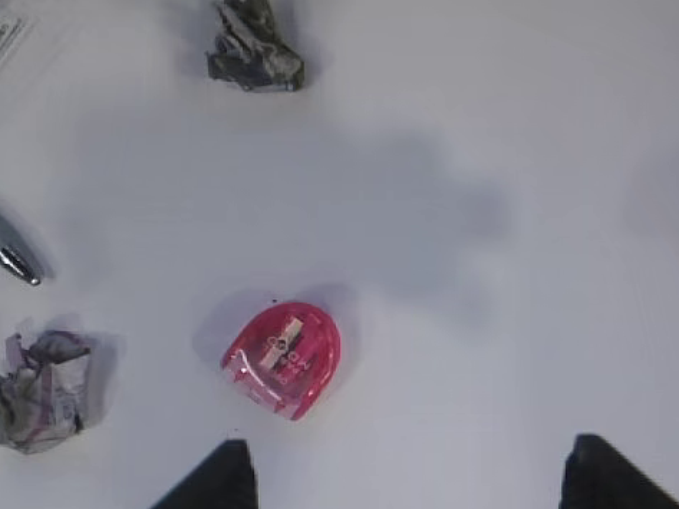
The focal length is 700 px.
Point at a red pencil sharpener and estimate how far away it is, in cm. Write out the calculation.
Position in the image: (282, 362)
Opposite edges: (254, 399), (320, 310)
Size in pixels = √((320 - 254)² + (399 - 310)²) = 111 px
Real size ≈ 4.0 cm
Depth = focal length · real size / size in pixels = 700 · 4.0 / 111 = 25.2 cm
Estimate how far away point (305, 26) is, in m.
0.266
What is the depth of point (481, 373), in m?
0.274
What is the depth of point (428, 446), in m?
0.274
